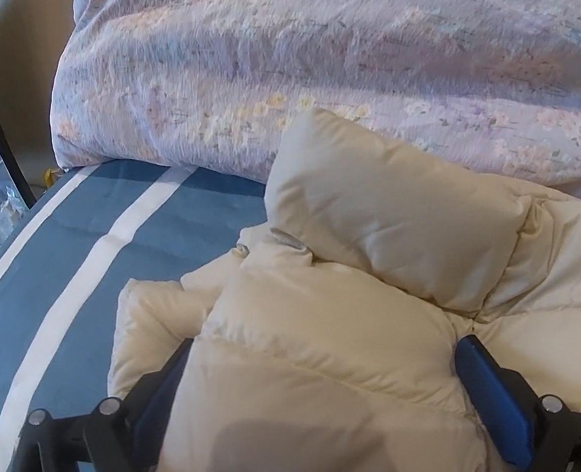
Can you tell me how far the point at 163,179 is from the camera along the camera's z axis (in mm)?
228

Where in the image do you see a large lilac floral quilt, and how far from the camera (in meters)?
(357, 51), 0.145 meters

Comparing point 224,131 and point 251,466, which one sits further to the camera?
point 224,131

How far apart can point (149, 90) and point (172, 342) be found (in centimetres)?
17.6

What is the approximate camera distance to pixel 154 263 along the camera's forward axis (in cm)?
16.7

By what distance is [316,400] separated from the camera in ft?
0.232

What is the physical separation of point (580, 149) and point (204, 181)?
253 mm

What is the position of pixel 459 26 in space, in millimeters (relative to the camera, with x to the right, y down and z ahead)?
(84, -115, 115)

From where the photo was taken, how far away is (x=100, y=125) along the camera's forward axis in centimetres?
20.7

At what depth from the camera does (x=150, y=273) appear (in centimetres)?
16.2

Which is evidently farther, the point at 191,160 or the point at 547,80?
the point at 191,160

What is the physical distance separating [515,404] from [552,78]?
17.5 cm

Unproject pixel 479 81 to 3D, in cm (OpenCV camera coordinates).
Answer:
(10.1, -9.0, 13.1)

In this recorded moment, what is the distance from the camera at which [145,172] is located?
0.239 m

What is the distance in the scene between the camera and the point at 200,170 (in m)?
0.230

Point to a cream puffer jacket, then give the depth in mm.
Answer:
[381, 322], 90 mm

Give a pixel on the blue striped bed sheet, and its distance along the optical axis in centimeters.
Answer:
(86, 233), 19.4 centimeters

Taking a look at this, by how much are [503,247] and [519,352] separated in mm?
40

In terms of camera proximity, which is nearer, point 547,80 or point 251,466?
point 251,466

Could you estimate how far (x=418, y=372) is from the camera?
0.080 metres
